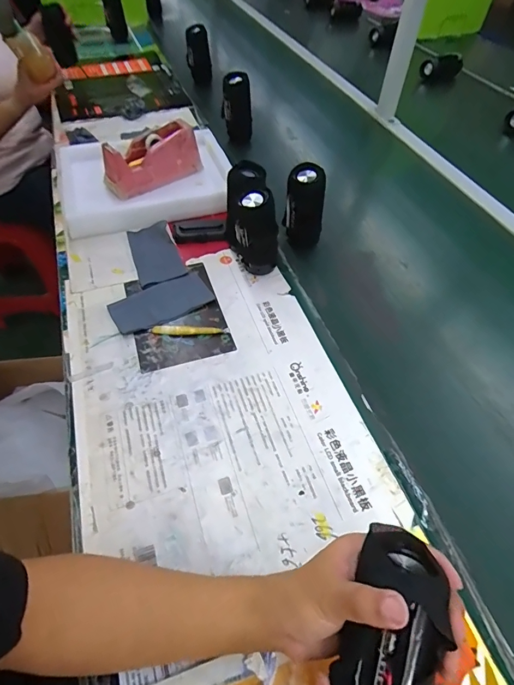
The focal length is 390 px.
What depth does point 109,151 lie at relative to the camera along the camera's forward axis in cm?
78.1

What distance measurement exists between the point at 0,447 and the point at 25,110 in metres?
0.956

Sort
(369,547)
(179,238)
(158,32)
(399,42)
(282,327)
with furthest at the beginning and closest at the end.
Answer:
(158,32) > (399,42) > (179,238) > (282,327) > (369,547)

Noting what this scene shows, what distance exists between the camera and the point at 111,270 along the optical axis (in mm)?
708

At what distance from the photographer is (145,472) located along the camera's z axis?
48.6 centimetres

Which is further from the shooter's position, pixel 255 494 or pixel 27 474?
pixel 27 474

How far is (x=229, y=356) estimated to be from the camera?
602mm

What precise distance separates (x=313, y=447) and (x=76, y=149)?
852 mm

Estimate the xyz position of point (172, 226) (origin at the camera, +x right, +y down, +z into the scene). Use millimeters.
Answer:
(-170, -234, 787)

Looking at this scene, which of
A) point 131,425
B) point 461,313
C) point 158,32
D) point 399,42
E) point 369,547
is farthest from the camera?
point 158,32

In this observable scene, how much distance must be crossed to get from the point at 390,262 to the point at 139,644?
70.4cm

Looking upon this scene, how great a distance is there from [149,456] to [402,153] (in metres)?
1.372

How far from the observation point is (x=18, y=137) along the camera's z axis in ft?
3.994

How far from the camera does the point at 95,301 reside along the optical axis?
0.669m

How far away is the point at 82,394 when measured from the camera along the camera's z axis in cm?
55.5

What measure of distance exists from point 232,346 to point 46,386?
0.740 m

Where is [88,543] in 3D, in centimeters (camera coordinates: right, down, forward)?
(-18.8, 22.4, 43.7)

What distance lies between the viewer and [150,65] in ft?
4.507

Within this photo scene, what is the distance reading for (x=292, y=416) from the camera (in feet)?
1.764

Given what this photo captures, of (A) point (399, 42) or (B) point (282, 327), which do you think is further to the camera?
(A) point (399, 42)

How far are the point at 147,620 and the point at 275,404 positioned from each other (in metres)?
0.287

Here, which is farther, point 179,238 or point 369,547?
point 179,238

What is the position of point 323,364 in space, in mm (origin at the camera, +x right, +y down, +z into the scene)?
(100, 33, 589)
